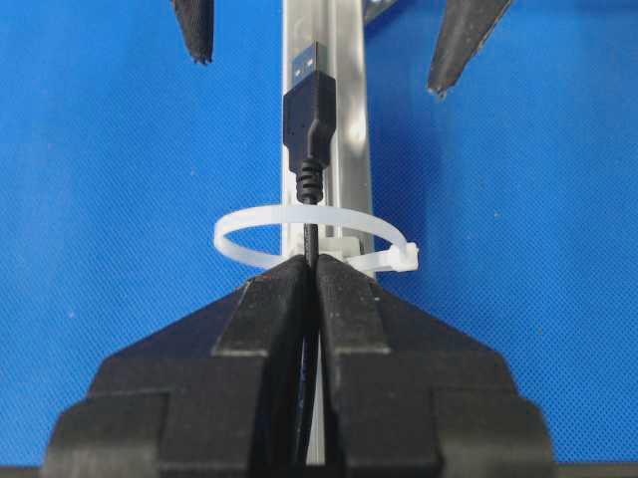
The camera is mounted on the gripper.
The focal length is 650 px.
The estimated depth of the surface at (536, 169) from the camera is 24.5 centimeters.
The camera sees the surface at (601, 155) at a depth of 24.8 centimeters.
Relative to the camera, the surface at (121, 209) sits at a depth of 23.8 centimeters.
